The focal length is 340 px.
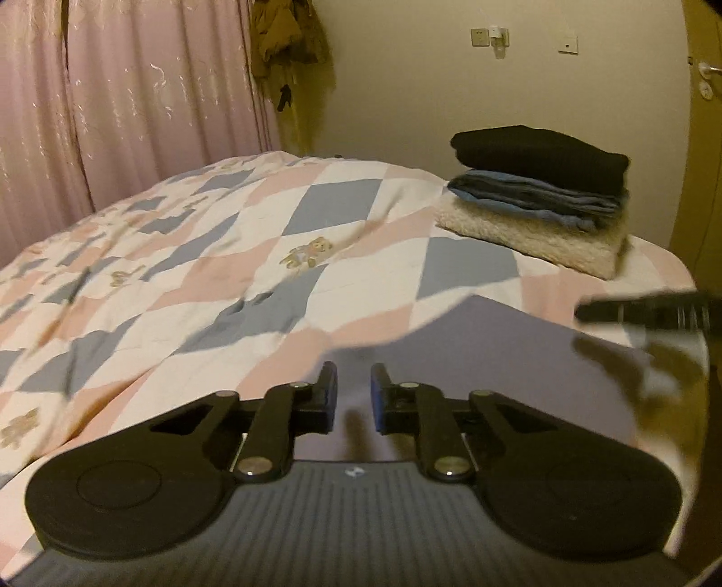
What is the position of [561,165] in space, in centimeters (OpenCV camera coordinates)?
(25.5, -15.2, 34.0)

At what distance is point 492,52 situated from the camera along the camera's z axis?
1.111 metres

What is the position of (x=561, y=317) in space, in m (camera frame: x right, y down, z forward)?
(0.226, 0.031, 0.320)

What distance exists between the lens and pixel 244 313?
37.9 centimetres

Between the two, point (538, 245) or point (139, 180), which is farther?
point (139, 180)

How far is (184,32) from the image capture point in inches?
49.51

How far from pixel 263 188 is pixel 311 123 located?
1.660 meters

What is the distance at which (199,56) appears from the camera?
1.394 metres

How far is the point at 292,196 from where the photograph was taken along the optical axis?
591 mm

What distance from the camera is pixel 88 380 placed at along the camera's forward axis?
297 millimetres

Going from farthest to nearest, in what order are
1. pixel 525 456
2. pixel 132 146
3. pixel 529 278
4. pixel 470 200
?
pixel 132 146
pixel 470 200
pixel 529 278
pixel 525 456

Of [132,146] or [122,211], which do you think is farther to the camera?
[132,146]

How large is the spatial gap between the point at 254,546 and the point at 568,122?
5.037 ft

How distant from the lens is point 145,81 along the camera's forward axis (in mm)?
1237

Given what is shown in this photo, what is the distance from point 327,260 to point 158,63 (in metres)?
1.688

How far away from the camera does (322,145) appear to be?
2.131m

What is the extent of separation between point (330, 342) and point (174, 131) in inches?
67.80

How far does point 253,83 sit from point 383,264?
1.789 m

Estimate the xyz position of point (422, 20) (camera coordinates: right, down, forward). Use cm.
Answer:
(32.3, -129.3, 122.3)

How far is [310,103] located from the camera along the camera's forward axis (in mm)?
1933

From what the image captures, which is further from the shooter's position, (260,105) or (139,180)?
(260,105)

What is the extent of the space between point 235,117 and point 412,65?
3.375 ft

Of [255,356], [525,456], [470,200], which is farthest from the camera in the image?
[470,200]
